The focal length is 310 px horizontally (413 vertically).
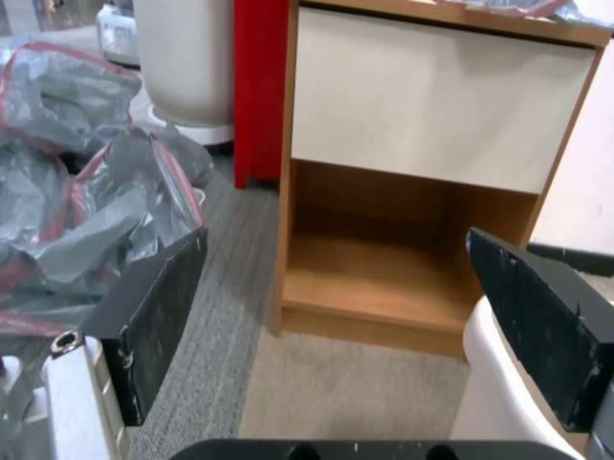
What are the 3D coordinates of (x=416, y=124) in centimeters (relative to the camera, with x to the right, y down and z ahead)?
(14.3, -10.4, 41.9)

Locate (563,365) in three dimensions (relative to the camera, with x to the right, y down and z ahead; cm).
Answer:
(6.5, 2.6, 8.0)

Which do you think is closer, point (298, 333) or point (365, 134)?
point (365, 134)

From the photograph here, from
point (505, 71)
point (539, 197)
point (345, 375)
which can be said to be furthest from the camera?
point (345, 375)

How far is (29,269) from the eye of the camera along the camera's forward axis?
1.521ft

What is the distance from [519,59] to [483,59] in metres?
0.042

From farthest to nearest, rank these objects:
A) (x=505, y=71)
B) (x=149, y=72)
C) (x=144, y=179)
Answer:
(x=149, y=72), (x=144, y=179), (x=505, y=71)

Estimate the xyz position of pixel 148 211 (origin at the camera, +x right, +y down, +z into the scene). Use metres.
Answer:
(-0.316, -0.026, 0.618)

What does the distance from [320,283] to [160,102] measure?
30.91 inches

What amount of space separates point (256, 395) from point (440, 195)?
557 mm

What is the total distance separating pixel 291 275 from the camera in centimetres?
61.4

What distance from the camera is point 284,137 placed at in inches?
17.28

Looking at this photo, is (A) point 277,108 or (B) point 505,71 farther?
(A) point 277,108

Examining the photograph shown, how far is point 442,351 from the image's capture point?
0.583 metres

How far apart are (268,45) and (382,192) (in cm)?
41.7

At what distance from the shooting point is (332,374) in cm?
55.0

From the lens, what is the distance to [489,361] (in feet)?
0.782

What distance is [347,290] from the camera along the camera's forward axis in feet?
1.970

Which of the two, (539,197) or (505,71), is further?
(539,197)

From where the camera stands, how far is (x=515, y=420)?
0.208 metres

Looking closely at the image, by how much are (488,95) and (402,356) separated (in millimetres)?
360

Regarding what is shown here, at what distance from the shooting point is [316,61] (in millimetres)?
395
